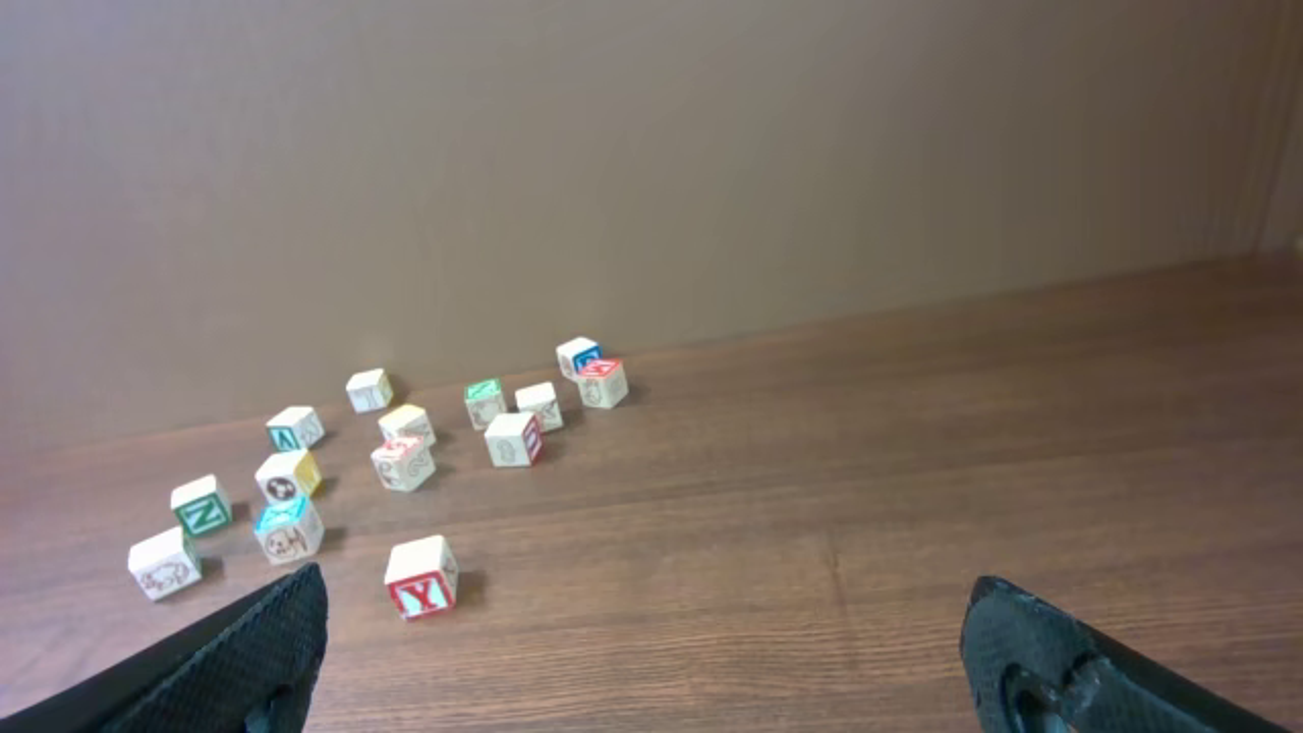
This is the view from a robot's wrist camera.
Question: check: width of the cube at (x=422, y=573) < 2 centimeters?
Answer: no

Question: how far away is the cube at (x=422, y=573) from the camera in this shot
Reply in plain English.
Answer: Measured from the camera, the cube at (x=422, y=573) is 36.1 centimeters away.

